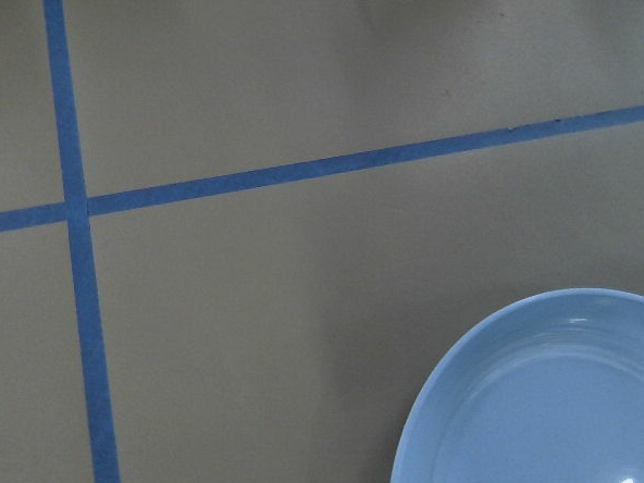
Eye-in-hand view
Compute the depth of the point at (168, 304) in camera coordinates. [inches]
9 in, roughly.
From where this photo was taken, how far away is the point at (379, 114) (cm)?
It's about 28 cm away.
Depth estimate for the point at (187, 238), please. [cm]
Close to 24 cm.
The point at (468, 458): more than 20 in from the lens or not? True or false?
false
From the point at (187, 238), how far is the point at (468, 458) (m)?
Around 0.16 m, point to point.
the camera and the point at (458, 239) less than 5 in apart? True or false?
false
